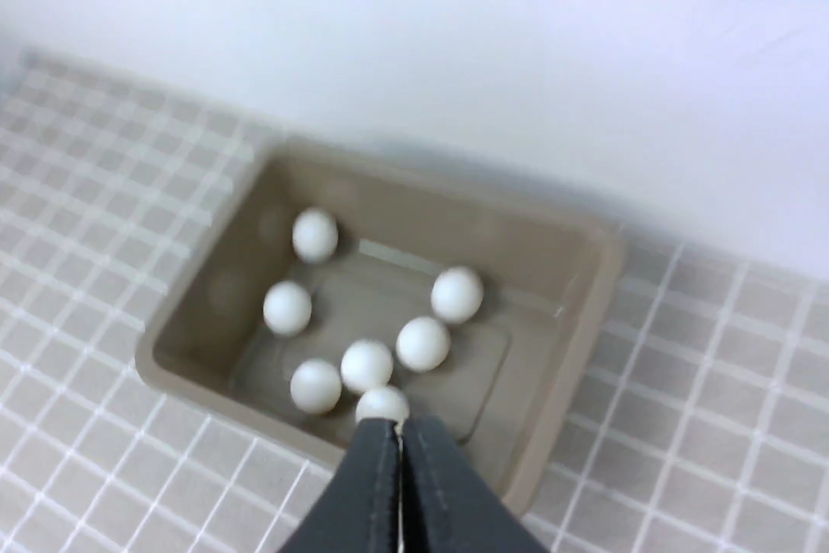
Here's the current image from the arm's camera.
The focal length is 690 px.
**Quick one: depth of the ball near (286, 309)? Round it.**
That's 23 inches.

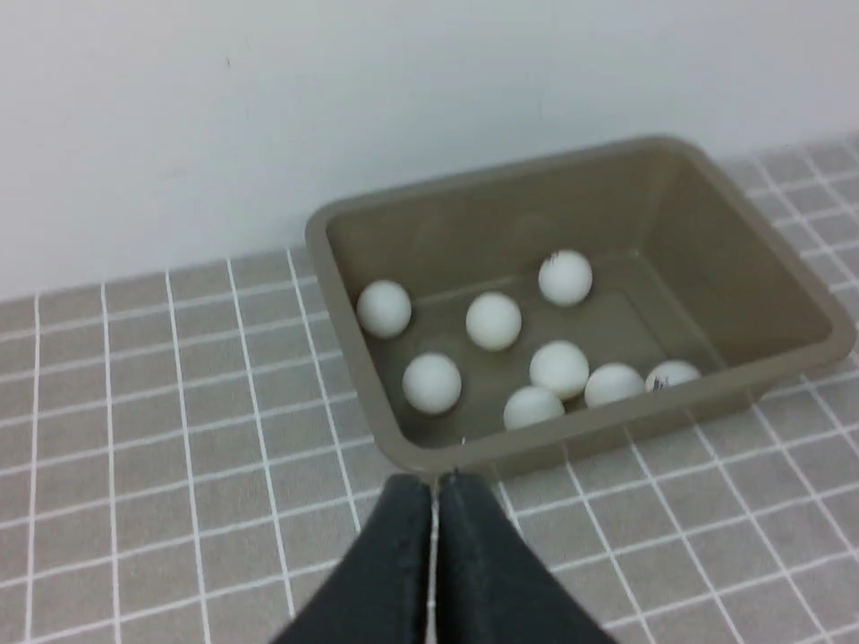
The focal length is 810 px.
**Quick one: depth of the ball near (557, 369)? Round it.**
That's 21 inches.

